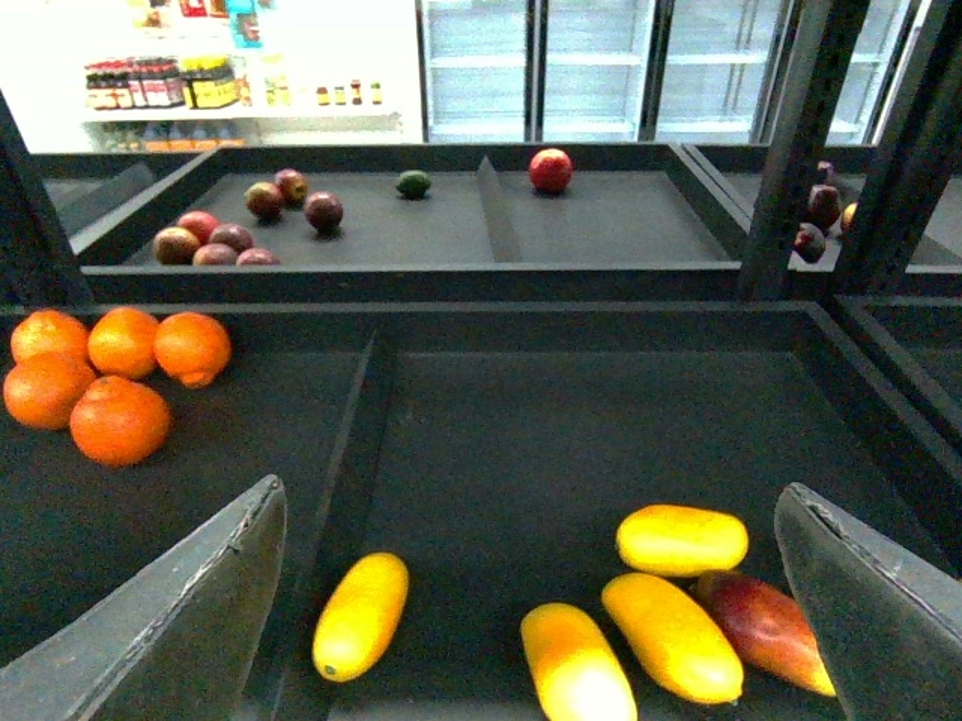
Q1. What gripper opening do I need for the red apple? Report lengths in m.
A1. Roughly 0.10 metres

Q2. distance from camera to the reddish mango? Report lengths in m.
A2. Roughly 0.46 metres

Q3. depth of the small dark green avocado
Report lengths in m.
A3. Roughly 1.39 metres

